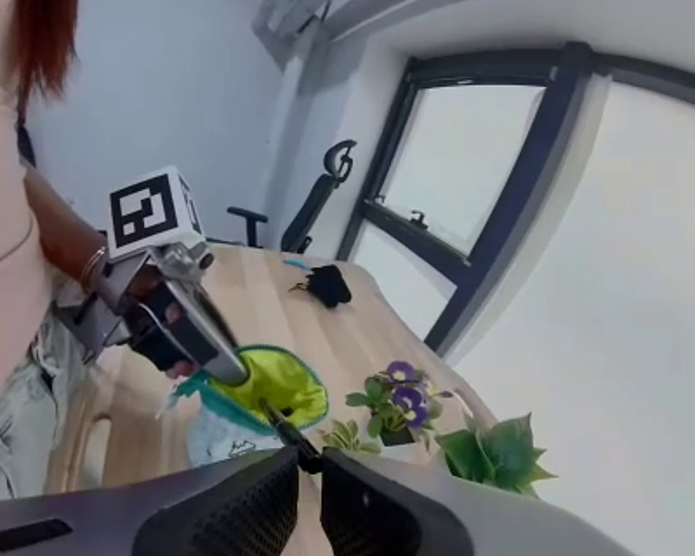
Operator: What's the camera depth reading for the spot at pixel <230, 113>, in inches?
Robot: 66.9
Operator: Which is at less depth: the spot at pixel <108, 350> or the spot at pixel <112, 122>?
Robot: spot at pixel <108, 350>
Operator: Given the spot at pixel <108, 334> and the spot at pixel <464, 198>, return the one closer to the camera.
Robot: spot at pixel <108, 334>
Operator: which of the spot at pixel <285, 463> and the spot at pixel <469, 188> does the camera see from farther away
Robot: spot at pixel <469, 188>
